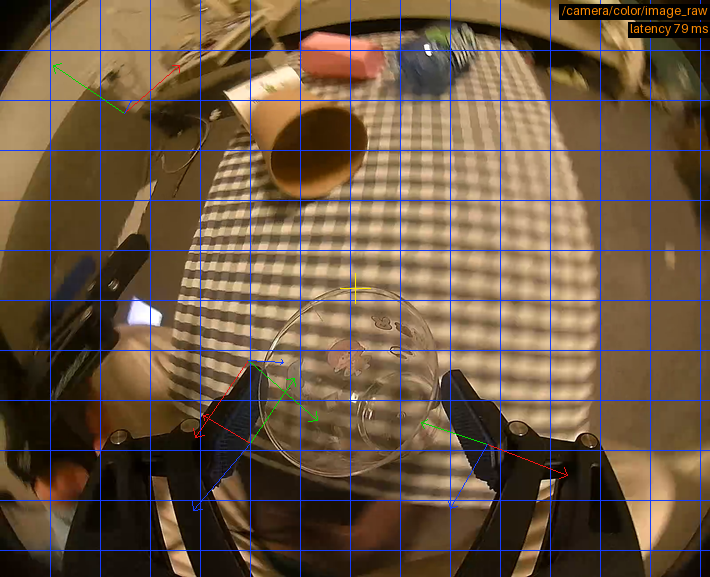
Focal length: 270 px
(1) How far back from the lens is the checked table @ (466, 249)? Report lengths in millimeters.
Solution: It's about 197 mm away.
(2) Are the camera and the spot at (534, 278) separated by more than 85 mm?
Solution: Yep.
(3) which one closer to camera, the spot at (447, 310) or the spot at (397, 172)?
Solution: I'd say the spot at (447, 310).
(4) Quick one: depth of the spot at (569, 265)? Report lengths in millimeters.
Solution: 171 mm or so.
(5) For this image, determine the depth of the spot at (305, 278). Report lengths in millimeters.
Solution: 225 mm, roughly.
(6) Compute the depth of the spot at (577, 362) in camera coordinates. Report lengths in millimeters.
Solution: The spot at (577, 362) sits about 155 mm away.
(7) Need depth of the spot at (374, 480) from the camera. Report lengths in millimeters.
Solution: About 176 mm from the camera.
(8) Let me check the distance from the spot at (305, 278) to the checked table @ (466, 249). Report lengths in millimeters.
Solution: They're about 131 mm apart.
